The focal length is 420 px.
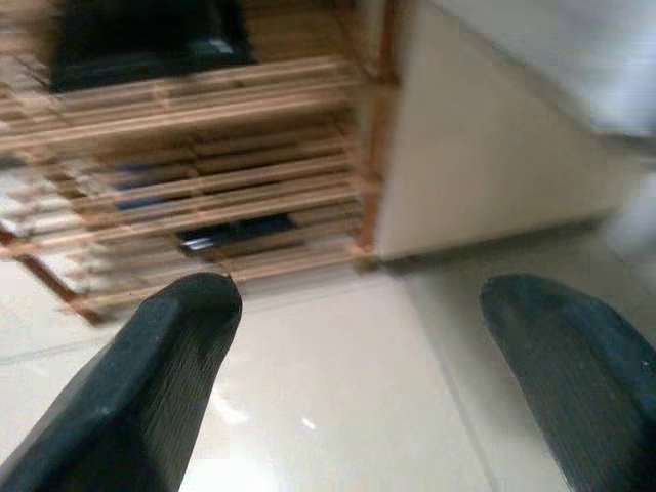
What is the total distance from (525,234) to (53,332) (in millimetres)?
998

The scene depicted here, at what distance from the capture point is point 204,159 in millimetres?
812

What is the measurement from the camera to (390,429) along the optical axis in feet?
2.36

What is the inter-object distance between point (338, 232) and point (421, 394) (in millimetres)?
357

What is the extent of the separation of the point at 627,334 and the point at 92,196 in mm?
893

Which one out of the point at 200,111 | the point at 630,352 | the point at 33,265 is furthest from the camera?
the point at 33,265

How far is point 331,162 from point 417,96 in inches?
10.65

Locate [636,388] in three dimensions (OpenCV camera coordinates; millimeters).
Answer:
(43, 20, 58)

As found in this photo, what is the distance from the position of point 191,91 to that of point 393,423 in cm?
61.3

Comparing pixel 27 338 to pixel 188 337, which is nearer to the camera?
pixel 188 337

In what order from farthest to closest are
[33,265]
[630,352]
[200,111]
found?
[33,265], [200,111], [630,352]

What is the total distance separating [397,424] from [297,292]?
31.6cm

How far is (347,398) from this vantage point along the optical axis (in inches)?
29.54

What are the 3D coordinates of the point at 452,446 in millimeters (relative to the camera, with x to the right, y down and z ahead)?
(205, 340, 706)

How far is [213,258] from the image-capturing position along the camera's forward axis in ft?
2.88

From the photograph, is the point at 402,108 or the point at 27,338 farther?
the point at 27,338

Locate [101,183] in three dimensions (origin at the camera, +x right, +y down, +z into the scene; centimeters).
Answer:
(-44.3, -11.9, 80.2)

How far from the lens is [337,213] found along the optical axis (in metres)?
0.88

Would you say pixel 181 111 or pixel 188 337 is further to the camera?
pixel 181 111

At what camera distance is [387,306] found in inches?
33.20

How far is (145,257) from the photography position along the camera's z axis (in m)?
0.89

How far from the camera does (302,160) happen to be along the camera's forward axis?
787 mm

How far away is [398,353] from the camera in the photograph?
79.4 cm
